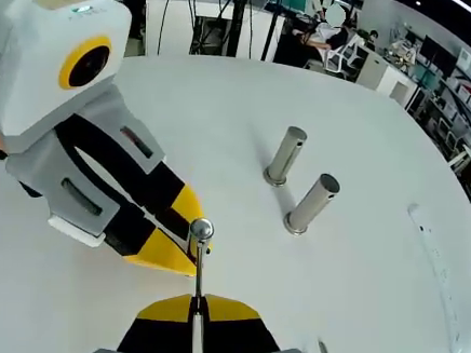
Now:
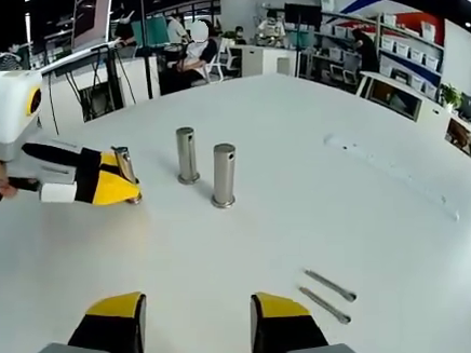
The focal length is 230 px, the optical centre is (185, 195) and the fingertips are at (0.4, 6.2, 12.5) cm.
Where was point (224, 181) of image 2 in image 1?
[308, 212]
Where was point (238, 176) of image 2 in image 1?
[323, 213]
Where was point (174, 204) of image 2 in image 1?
[250, 202]
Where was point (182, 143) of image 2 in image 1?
[288, 142]
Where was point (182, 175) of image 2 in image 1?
[269, 170]
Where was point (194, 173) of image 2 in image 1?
[283, 176]
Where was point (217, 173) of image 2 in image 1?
[307, 200]
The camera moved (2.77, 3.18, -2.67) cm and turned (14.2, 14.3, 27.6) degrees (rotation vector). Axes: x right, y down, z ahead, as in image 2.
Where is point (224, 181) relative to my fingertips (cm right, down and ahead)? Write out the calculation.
In image 1: (308, 212)
Lens distortion: too large to triangulate
Depth by eye ≈ 21.6 cm
Right of the camera = (x - centre x) · depth / focal length = (224 - 185) · 21.6 / 230 = 3.7 cm
Down from the camera = (y - centre y) · depth / focal length = (181 - 195) · 21.6 / 230 = -1.3 cm
From the fingertips = (right, down, depth) - fingertips = (3.7, -1.3, 21.6) - (0.4, 6.2, 12.5) = (3.3, -7.5, 9.1) cm
Between the fingers? no
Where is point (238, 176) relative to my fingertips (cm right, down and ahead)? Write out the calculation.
In image 1: (323, 213)
Lens distortion: too large to triangulate
Depth by eye ≈ 27.5 cm
Right of the camera = (x - centre x) · depth / focal length = (238 - 185) · 27.5 / 230 = 6.3 cm
Down from the camera = (y - centre y) · depth / focal length = (176 - 195) · 27.5 / 230 = -2.3 cm
From the fingertips = (right, down, depth) - fingertips = (6.3, -2.3, 27.5) - (0.4, 6.2, 12.5) = (5.9, -8.5, 15.0) cm
Between the fingers? no
